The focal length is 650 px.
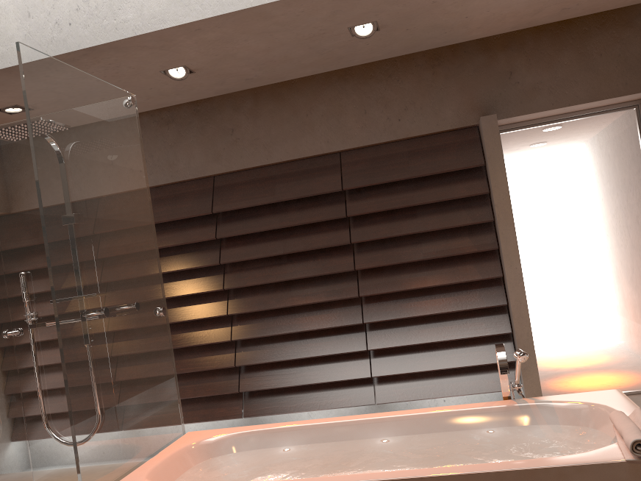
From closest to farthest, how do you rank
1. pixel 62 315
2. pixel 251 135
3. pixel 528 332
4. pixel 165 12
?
pixel 62 315, pixel 165 12, pixel 528 332, pixel 251 135

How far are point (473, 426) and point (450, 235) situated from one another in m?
1.89

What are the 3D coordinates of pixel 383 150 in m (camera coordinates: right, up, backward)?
(0.45, 0.64, -4.66)

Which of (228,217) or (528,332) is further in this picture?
(228,217)

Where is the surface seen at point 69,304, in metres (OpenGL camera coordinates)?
(-0.94, -0.24, -2.43)

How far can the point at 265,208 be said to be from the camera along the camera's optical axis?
15.7ft

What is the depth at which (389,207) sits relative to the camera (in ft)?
14.8

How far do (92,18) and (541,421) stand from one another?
9.47ft

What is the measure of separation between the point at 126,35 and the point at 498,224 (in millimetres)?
2496

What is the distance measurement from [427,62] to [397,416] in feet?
8.60

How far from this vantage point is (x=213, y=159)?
4.86m

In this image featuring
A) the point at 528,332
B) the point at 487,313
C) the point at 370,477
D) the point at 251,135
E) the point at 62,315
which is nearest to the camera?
the point at 370,477

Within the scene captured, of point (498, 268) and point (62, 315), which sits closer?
point (62, 315)

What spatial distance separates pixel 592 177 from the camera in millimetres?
4596

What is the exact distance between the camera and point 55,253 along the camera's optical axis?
2.40 meters

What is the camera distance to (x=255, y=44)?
12.1ft

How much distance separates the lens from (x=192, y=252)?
192 inches

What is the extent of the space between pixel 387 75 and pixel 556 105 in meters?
1.15

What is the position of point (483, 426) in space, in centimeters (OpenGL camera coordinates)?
(70, -80, -281)

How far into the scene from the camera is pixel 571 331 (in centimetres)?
462

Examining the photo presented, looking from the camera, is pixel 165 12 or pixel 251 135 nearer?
pixel 165 12

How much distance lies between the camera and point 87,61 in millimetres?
3529

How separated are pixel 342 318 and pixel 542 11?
2.34m
